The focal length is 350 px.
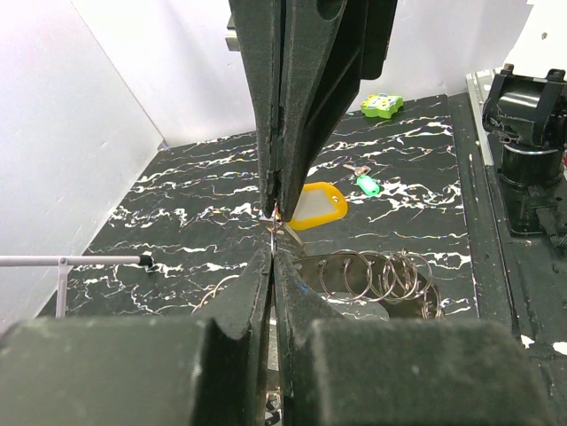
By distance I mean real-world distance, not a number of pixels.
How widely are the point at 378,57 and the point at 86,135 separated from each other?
75.2 centimetres

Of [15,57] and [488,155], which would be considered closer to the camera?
[488,155]

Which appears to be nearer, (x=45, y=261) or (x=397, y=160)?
(x=45, y=261)

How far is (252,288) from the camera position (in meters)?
0.098

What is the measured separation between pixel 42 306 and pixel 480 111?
0.857 meters

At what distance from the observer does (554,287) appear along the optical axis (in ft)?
1.148

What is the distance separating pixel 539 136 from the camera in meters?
0.347

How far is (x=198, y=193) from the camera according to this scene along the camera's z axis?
2.329ft

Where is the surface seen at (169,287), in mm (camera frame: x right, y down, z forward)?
(-171, 113, 550)

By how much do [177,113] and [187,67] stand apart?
0.137m

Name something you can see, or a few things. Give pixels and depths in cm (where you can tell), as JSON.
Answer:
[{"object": "keyring", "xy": [381, 275]}, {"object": "orange-headed key", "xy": [314, 202]}, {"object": "green-headed key", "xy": [368, 184], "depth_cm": 54.6}, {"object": "green toy", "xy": [382, 105], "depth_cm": 65.8}]

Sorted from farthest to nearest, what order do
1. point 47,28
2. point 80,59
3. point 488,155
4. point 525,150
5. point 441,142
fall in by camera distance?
point 80,59 > point 47,28 > point 441,142 > point 488,155 > point 525,150

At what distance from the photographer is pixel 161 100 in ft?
2.812

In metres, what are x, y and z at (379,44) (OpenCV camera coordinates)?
(0.045, -0.075, 0.150)

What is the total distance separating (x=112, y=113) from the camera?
807 millimetres

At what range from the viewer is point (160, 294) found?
547 mm

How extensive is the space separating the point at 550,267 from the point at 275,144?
383 mm

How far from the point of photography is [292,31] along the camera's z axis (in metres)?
0.113
